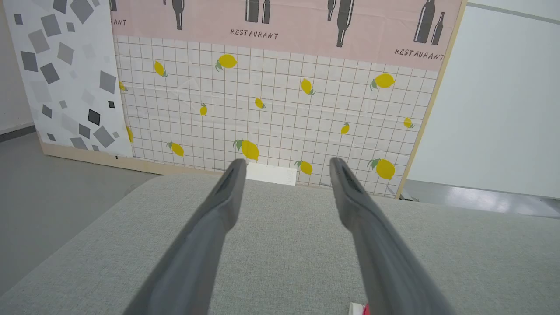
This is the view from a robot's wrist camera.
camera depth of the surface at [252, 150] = 965 mm
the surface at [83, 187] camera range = 936 mm
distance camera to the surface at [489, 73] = 892 mm
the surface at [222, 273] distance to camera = 247 mm
